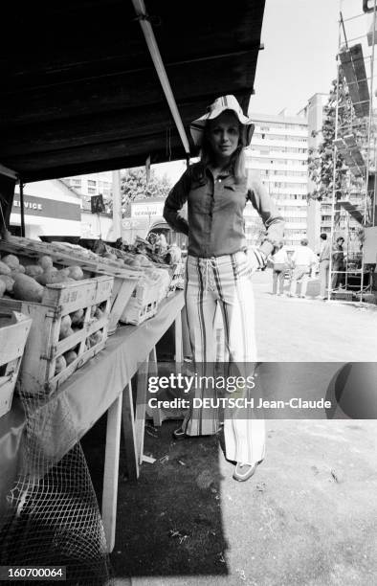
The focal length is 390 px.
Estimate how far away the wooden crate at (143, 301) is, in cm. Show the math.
Edge pixels: (157, 278), (131, 325)
Real size ≈ 29.7 cm
Apparent size = √((157 - 131)² + (325 - 278)²) = 54 px
Depth = focal length × real size / apparent size = 390 × 29.7 / 54 = 214.5 cm
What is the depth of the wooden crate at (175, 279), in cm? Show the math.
Edge pixels: (185, 259), (168, 295)
Real size ≈ 43.3 cm
Apparent size = √((185 - 168)² + (295 - 259)²) = 40 px
Depth = focal length × real size / apparent size = 390 × 43.3 / 40 = 422.2 cm
